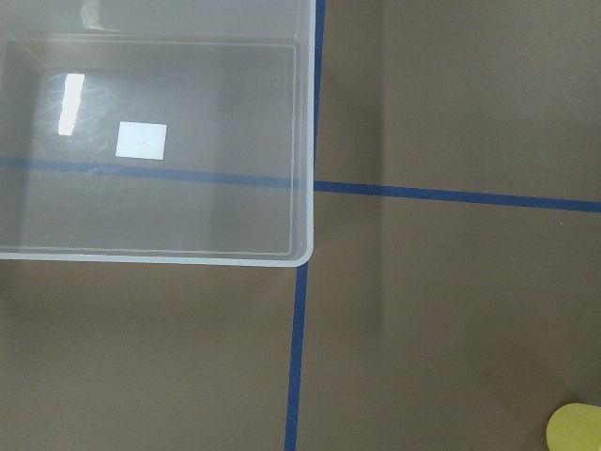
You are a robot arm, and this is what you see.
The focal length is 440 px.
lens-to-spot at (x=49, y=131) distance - 16 inches.
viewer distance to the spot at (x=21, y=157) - 16 inches.
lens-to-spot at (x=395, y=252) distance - 16 inches.
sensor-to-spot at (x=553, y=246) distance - 16 inches.
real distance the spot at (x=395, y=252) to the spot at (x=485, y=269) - 3 inches.
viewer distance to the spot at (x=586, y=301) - 16 inches.
